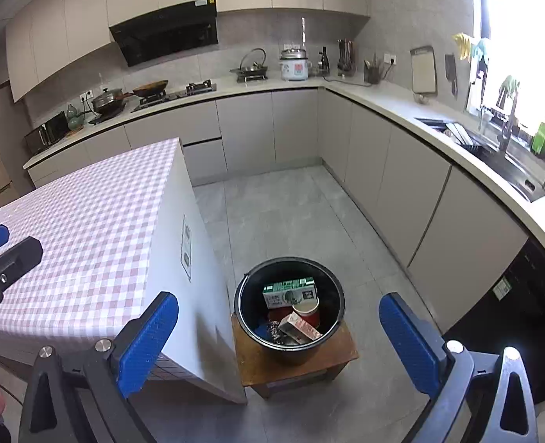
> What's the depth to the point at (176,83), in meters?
1.89 m
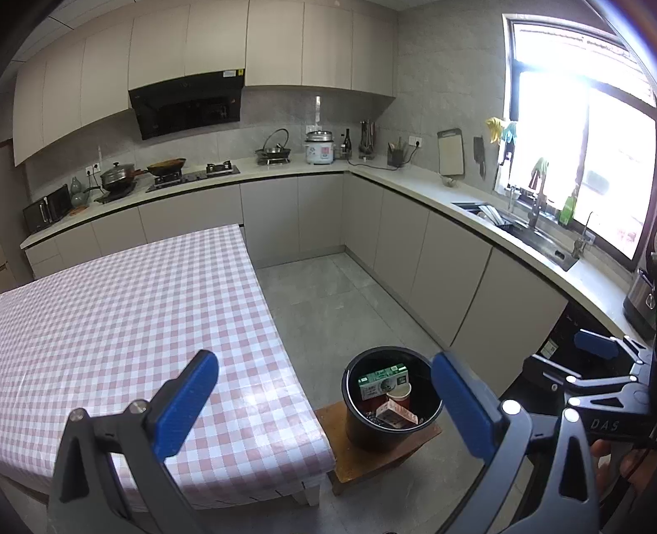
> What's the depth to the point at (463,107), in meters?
1.37 m
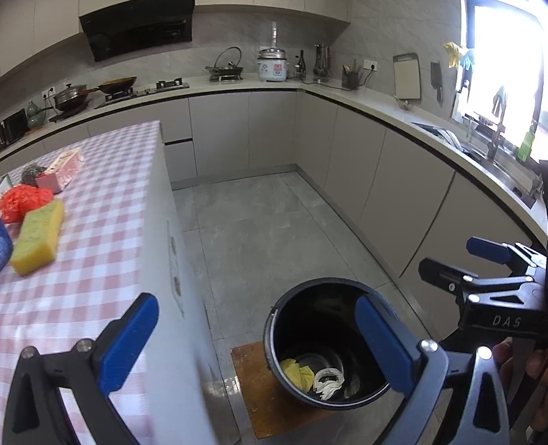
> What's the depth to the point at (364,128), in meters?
1.16 m
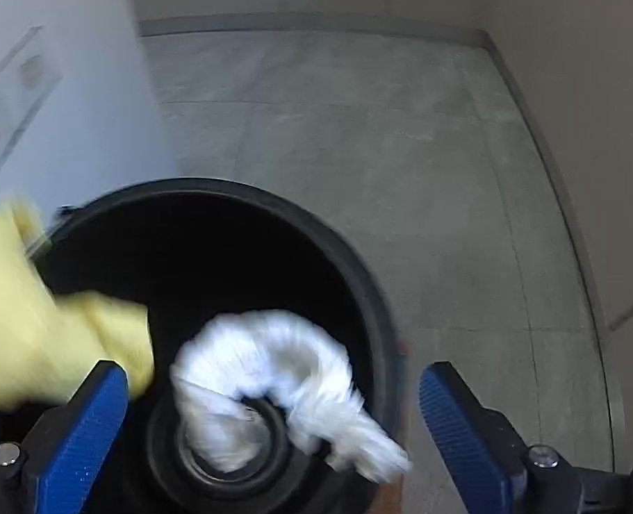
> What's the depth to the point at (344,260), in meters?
0.23 m
